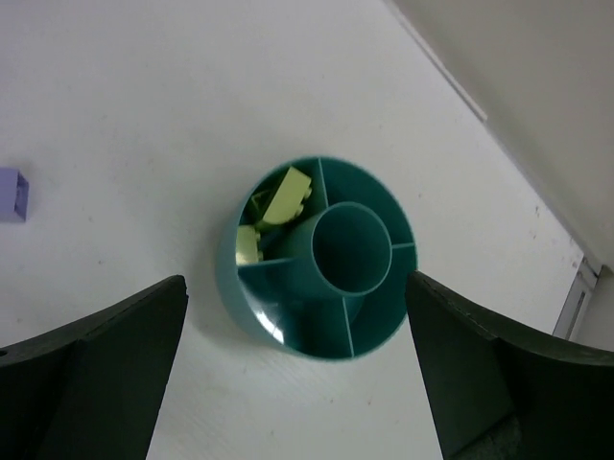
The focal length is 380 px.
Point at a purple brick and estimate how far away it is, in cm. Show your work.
Pixel: (13, 184)
Edge pixels: (14, 169), (14, 221)
Span in pixels = 221 - 169 = 52 px
True span ≈ 3.7 cm
Distance from the camera = focal length * true span / span in pixels = 380 * 3.7 / 52 = 27.0 cm
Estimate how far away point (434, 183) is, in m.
0.460
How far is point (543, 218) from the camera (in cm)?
53.9
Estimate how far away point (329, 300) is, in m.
0.274
